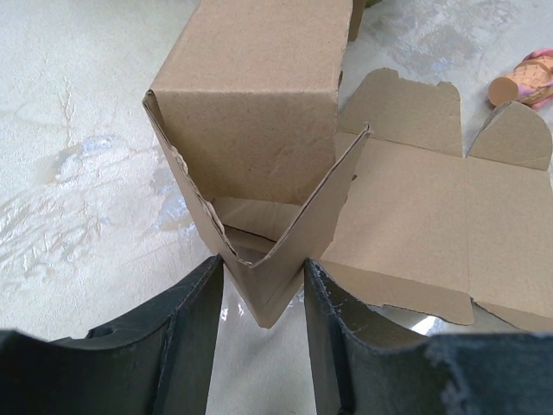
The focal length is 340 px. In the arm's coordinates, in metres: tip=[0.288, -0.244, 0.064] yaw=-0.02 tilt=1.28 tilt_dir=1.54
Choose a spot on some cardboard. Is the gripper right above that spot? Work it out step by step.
Cardboard: at (441, 229)
Where the gripper would land: (265, 289)
Gap right in the image ≈ 0.108 m
Gap up in the image ≈ 0.036 m
Image right, in the arm's axes = (cos(yaw), sin(yaw)) = (cos(-0.02), sin(-0.02)) = (1.000, -0.020)
Image up, in the arm's axes = (-sin(yaw), cos(yaw)) = (0.020, 1.000)
Move = gap right × image right + gap up × image up = 0.108 × (1.000, -0.020) + 0.036 × (0.020, 1.000) = (0.109, 0.034) m
Goal = tip + move = (0.288, -0.244) + (0.109, 0.034) = (0.397, -0.210) m
Distance to move = √(0.109² + 0.034²) = 0.114 m
Lined up (within 0.02 m)? 0.114 ≥ 0.02, so no
